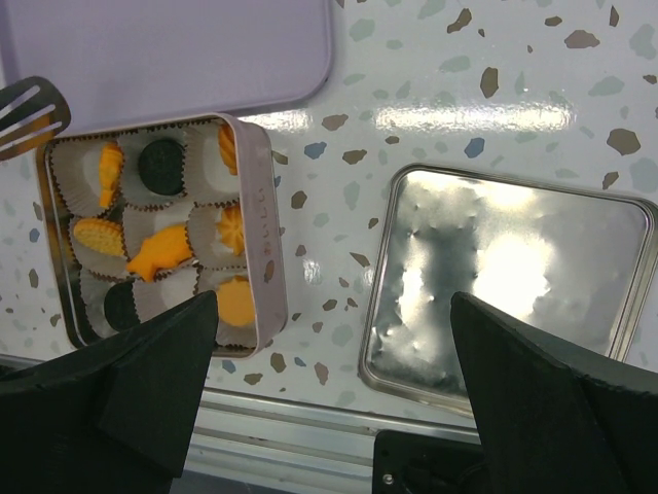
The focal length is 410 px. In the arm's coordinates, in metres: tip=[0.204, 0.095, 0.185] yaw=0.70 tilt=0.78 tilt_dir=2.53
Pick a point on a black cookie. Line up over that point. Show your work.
Black cookie: pixel (160, 159)
Spot straight below the gripper: (390, 249)
Gap right in the picture ≈ -0.188 m
Gap up in the picture ≈ 0.072 m
Picture right, in the arm's axes = (cos(yaw), sin(yaw)) = (cos(0.70), sin(0.70)) = (0.765, 0.644)
Picture up, in the arm's axes = (-sin(yaw), cos(yaw)) = (-0.644, 0.765)
Move = gap right · picture right + gap up · picture up = -0.188 · (0.765, 0.644) + 0.072 · (-0.644, 0.765) = (-0.190, -0.066) m
New position = tip + move = (0.204, 0.095) + (-0.190, -0.066) = (0.014, 0.029) m
Distance to move = √((-0.190)² + (-0.066)²) = 0.201 m
Lined up to begin with (within 0.02 m)? 0.201 ≥ 0.02, so no
